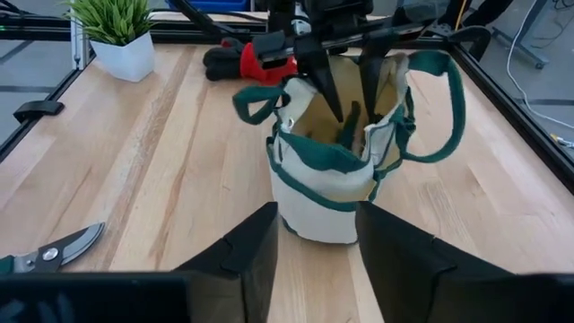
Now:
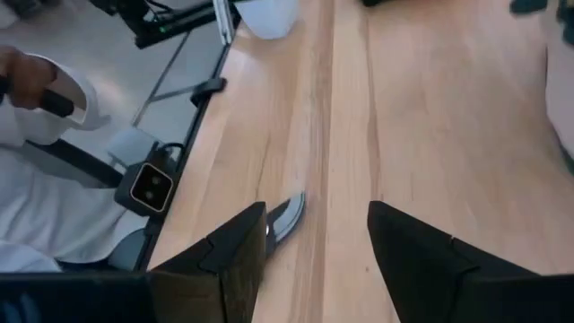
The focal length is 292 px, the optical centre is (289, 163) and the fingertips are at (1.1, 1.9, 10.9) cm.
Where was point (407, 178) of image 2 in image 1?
[190, 221]
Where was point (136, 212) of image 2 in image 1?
out of view
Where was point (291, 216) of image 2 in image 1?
[85, 243]
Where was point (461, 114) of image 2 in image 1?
[241, 179]
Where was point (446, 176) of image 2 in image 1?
[216, 222]
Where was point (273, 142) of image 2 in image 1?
[93, 173]
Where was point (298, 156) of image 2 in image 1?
[111, 190]
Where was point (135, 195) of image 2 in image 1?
out of view
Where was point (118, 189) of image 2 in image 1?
out of view
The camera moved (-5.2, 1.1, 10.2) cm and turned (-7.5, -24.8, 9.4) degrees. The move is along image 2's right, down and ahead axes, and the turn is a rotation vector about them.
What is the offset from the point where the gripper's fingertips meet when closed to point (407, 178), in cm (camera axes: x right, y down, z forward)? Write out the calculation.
Same point in image 1: (190, 221)
Lens distortion: small
Without the rotation = (190, 221) rotated by (7.5, 24.8, -9.4) degrees = (327, 184)
Disparity in x = 327 − 407 = -80 px
Pixels from centre = 327 − 289 = 38 px
Depth = (focal length × move right − pixels from centre × move ahead) / disparity = (292 × (-5.2) − 38 × 10.2) / (-80) = (-1518.4 − 387.6) / (-80) = -1906 / (-80) = 23.8 cm
Right of the camera = (x − centre x) × depth / focal length = (407 − 289) × 23.8 / 292 = 9.6 cm
Down from the camera = (y − centre y) × depth / focal length = (178 − 163) × 23.8 / 292 = 1.2 cm
From the fingertips = (right, down, depth) − fingertips = (9.6, 1.2, 23.8) − (1.1, 1.9, 10.9) = (8.5, -0.7, 12.9) cm
Would closing now pinch that exact spot? no
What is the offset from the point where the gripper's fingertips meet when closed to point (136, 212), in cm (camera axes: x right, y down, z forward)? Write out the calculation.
Same point in image 1: out of view, so can't triangulate
Depth ≈ 29.9 cm
Right of the camera = (x − centre x) × depth / focal length = (136 − 289) × 29.9 / 292 = -15.7 cm
Down from the camera = (y − centre y) × depth / focal length = (212 − 163) × 29.9 / 292 = 5.0 cm
From the fingertips = (right, down, depth) − fingertips = (-15.7, 5.0, 29.9) − (1.1, 1.9, 10.9) = (-16.8, 3.1, 19.0) cm
Would closing now pinch that exact spot? no
